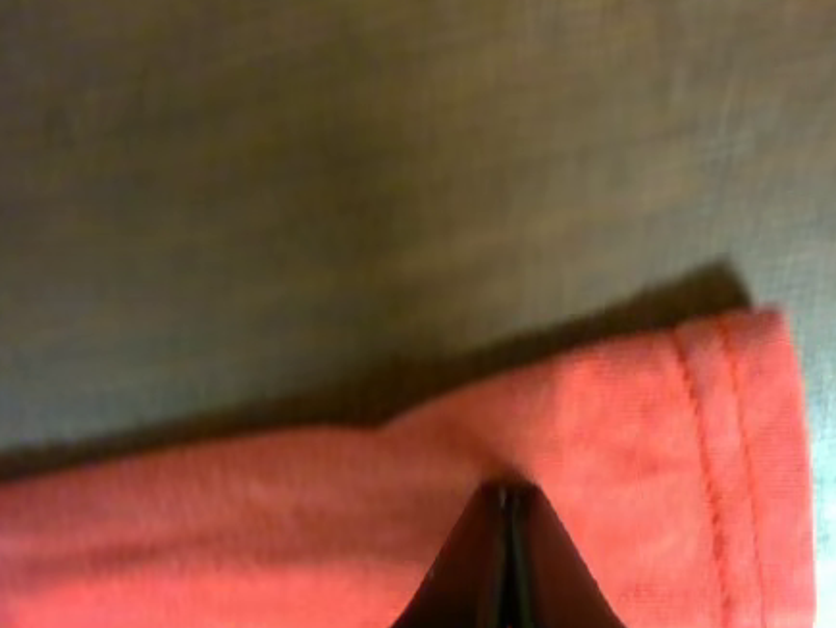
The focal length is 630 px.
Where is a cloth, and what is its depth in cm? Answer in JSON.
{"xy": [266, 534], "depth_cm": 9.8}
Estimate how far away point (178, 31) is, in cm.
8.4
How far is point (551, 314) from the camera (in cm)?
9.3
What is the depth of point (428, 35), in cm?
8.4
